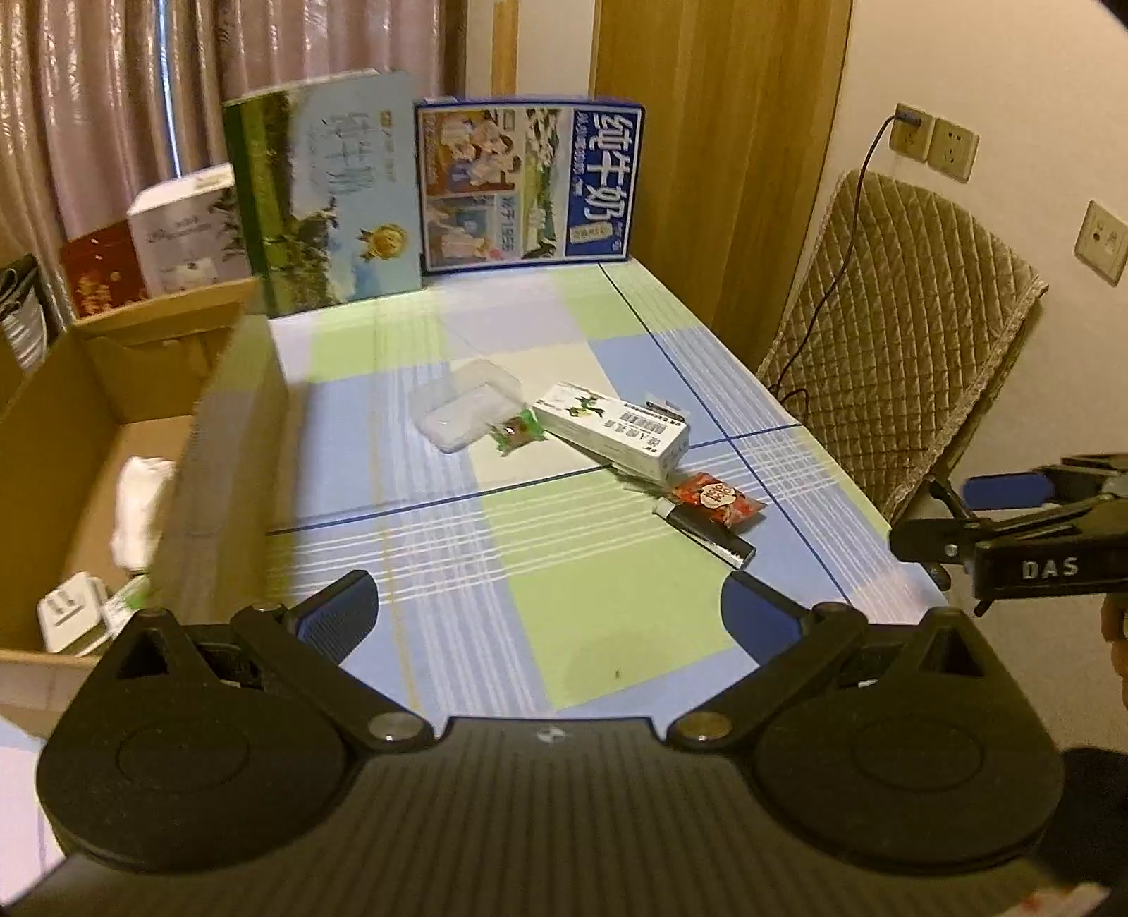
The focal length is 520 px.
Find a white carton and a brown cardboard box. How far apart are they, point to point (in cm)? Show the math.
White carton: at (640, 441), depth ≈ 37.0 cm
Brown cardboard box: at (178, 377), depth ≈ 39.7 cm
Difference in the image plane ≈ 41.9 cm
Depth difference = 39.7 - 37.0 = 2.7 cm
Straight-line distance = sqrt(difference in the image plane^2 + depth difference^2) = sqrt(41.9^2 + 2.7^2) = 42.0 cm
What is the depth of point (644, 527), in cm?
37.7
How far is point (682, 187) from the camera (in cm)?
76.6
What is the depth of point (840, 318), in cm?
81.6
